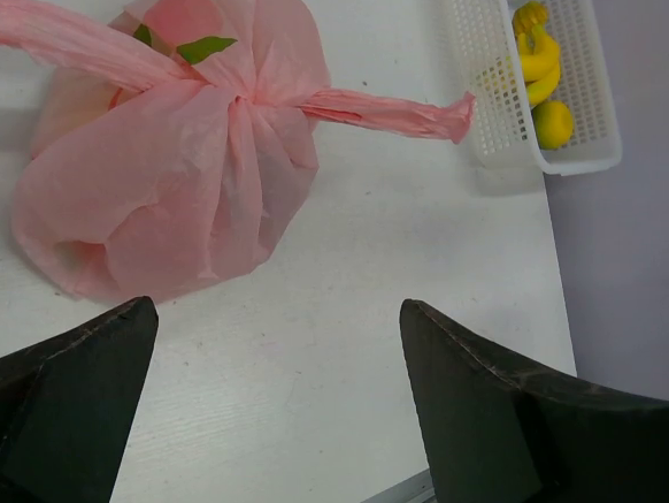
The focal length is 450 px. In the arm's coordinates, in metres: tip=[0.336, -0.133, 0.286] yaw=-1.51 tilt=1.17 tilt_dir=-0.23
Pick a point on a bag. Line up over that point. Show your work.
Bag: at (164, 184)
Spot straight below the gripper: (112, 329)
Gap right in the image ≈ -0.002 m
Gap up in the image ≈ 0.084 m
Image right, in the arm's axes = (cos(yaw), sin(yaw)) = (cos(-1.51), sin(-1.51)) = (0.061, -0.998)
Image up, in the arm's axes = (-sin(yaw), cos(yaw)) = (0.998, 0.061)
Move = gap right × image right + gap up × image up = -0.002 × (0.061, -0.998) + 0.084 × (0.998, 0.061) = (0.084, 0.007) m
Target = tip + move = (0.336, -0.133) + (0.084, 0.007) = (0.420, -0.126) m
Distance to move = √(0.084² + 0.007²) = 0.084 m
Already lined up (within 0.02 m)? 0.084 ≥ 0.02, so no
